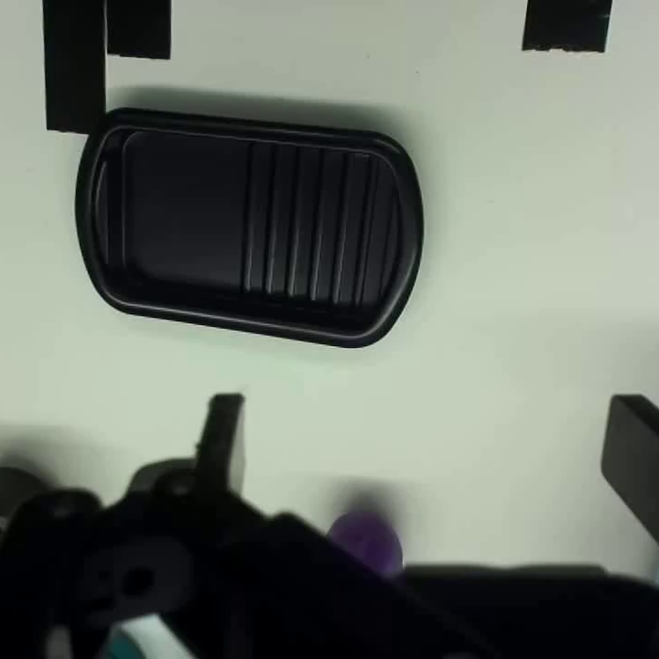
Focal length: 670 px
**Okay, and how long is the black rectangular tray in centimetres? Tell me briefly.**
Roughly 25.5 centimetres at its longest.

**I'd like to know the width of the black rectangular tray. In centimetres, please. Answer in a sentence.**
It's about 15.1 centimetres across.

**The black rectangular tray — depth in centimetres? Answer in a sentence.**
Its depth is about 49.6 centimetres.

